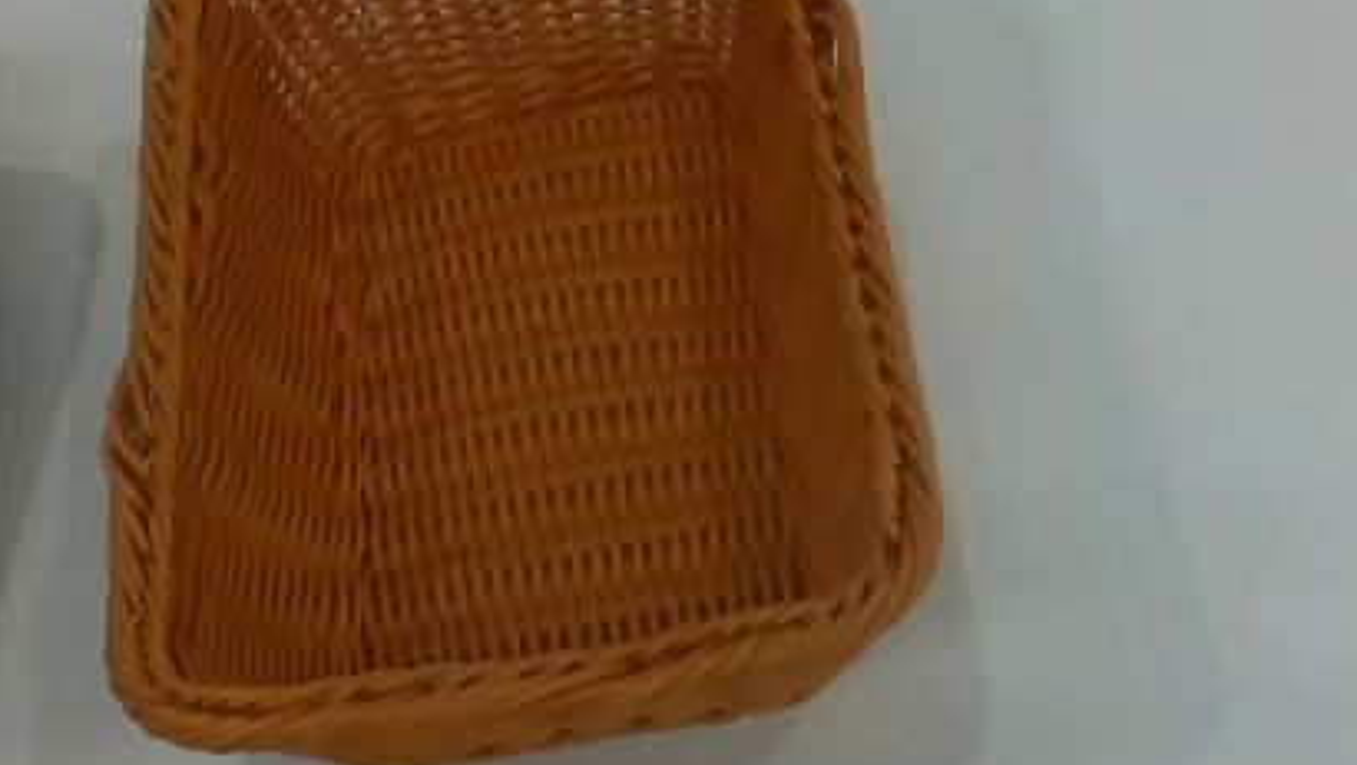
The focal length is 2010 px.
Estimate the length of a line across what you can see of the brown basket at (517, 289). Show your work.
Real size ≈ 19.6 cm
Edges: (135, 291), (896, 268)
Size in pixels = √((896 - 135)² + (291 - 268)²) = 761 px
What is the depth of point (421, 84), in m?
0.64
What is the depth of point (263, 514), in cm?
53.8
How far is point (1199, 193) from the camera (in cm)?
59.7
